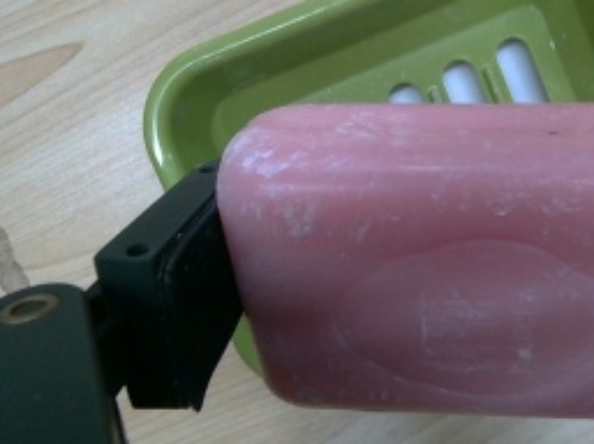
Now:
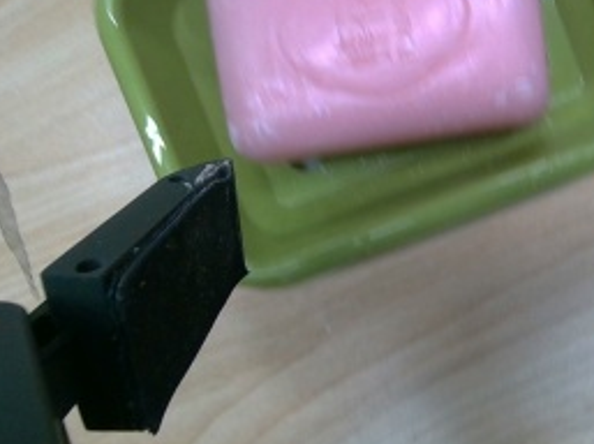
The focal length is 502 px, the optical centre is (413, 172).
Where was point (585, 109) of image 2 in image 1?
out of view
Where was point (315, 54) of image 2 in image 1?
moved
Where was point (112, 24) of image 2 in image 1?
[160, 138]
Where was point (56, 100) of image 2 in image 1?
[80, 190]
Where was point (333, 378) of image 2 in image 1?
out of view
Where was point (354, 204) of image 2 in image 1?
hidden
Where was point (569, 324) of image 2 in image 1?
hidden
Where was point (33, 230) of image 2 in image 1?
hidden
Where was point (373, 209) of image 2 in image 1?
hidden
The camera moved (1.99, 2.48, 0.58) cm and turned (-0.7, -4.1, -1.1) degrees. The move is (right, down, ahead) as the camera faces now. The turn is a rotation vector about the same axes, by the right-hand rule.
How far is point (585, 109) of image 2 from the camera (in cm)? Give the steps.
Same point in image 1: out of view, so can't triangulate
Estimated depth ≈ 13.6 cm
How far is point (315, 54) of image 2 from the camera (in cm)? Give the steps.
Same point in image 1: it moved, so can't triangulate
Estimated depth ≈ 11.0 cm
